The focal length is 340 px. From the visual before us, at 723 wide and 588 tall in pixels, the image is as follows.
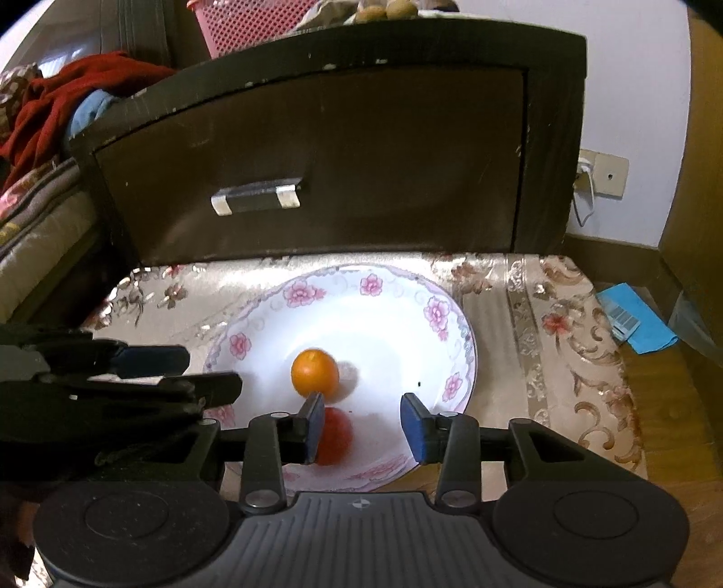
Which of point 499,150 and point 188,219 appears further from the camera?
point 188,219

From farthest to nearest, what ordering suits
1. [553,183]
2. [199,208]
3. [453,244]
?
[199,208], [453,244], [553,183]

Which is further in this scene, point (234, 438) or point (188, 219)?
point (188, 219)

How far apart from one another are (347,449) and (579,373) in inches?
6.27

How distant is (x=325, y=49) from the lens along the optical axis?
0.177 metres

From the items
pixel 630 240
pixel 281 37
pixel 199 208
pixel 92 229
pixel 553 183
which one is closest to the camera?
pixel 281 37

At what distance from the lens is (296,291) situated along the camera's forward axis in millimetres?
260

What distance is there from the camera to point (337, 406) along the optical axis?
203 millimetres

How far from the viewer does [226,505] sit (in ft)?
0.169

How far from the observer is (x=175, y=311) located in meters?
0.308

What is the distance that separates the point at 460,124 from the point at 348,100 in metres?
0.082

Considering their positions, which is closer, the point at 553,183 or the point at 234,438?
the point at 234,438

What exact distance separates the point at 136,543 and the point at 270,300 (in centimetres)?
22.6

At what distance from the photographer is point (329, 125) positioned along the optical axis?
22.2 cm

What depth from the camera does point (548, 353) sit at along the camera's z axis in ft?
0.678

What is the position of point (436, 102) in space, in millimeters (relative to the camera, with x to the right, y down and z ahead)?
(51, -151, 195)

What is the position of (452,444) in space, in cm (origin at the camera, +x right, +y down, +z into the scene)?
(2.2, 3.1, 7.7)

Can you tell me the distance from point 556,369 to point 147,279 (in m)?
0.436

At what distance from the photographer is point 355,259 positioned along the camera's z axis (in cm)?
29.8

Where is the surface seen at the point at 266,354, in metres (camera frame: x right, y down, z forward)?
(-0.072, 0.026, 0.239)

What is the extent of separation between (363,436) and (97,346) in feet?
0.509

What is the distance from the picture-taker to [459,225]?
0.261 meters

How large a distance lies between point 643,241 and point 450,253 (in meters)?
0.643
